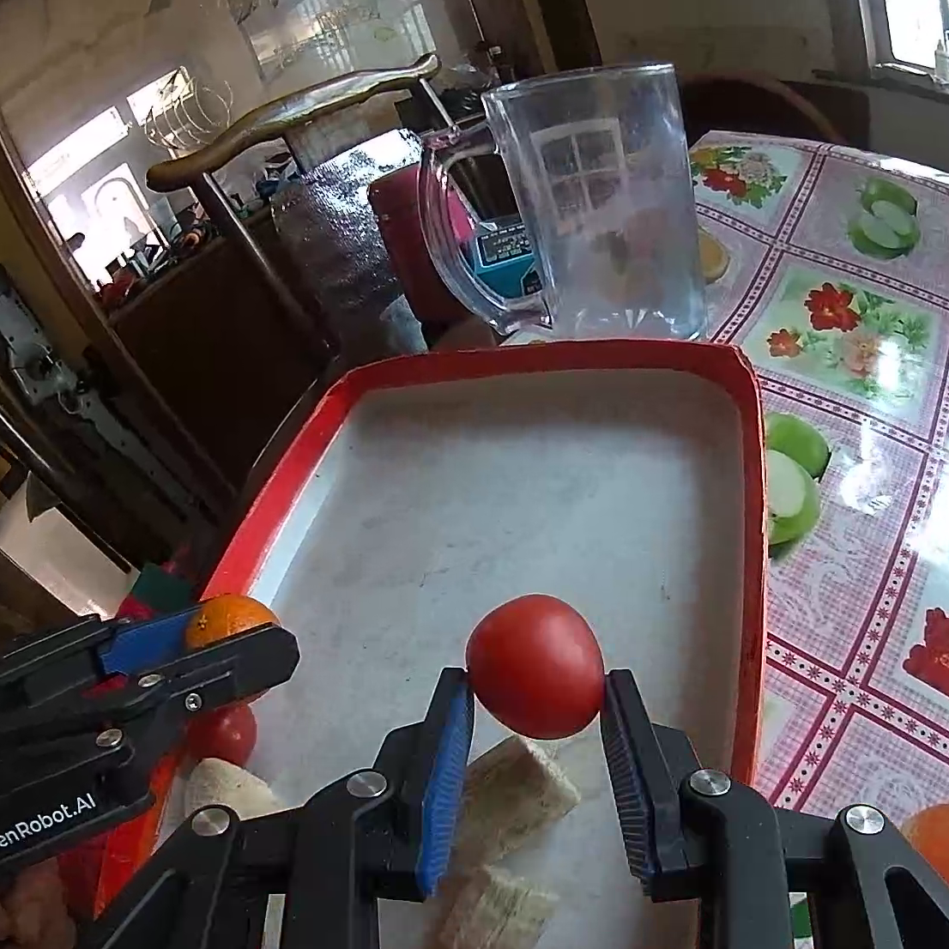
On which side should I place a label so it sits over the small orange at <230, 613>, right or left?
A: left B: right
A
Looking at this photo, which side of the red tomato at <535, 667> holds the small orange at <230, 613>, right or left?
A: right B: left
B
